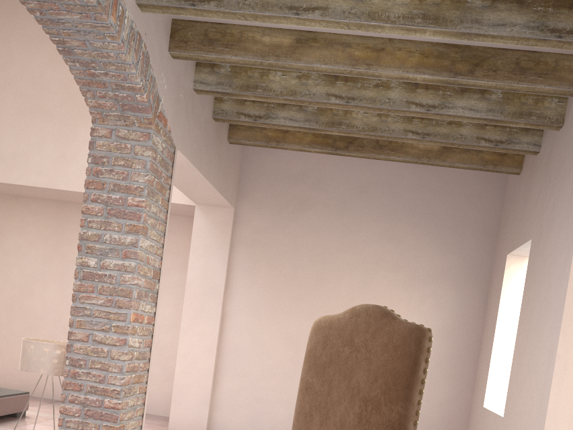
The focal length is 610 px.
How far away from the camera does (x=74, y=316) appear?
12.4 ft

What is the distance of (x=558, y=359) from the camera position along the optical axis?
132 inches

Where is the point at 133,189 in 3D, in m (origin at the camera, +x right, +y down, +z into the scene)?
(-0.93, -0.14, 3.90)

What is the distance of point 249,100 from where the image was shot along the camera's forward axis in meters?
5.15

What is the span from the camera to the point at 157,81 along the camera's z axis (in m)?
3.97

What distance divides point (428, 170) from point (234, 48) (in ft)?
8.68

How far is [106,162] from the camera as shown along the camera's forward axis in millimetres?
3953

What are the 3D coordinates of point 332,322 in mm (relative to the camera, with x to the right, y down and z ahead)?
(158, 360, 2067)

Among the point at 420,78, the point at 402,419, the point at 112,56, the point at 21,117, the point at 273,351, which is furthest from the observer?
the point at 21,117

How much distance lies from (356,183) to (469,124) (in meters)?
1.47

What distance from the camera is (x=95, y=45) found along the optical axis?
352 cm

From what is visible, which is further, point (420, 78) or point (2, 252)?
point (2, 252)

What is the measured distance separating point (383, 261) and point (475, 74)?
242 cm

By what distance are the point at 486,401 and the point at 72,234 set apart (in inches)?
190

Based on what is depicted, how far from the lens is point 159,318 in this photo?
679cm

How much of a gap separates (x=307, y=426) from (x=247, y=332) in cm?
403

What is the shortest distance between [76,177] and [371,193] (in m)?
2.96

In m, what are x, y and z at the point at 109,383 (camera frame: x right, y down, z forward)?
(-1.10, 1.02, 3.68)

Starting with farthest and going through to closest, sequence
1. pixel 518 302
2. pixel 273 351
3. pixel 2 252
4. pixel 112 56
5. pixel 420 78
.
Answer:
1. pixel 2 252
2. pixel 273 351
3. pixel 518 302
4. pixel 420 78
5. pixel 112 56

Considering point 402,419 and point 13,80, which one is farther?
point 13,80

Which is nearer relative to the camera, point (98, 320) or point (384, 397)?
point (384, 397)

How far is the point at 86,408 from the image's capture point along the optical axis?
3.66 m

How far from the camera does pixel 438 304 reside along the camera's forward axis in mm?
5777
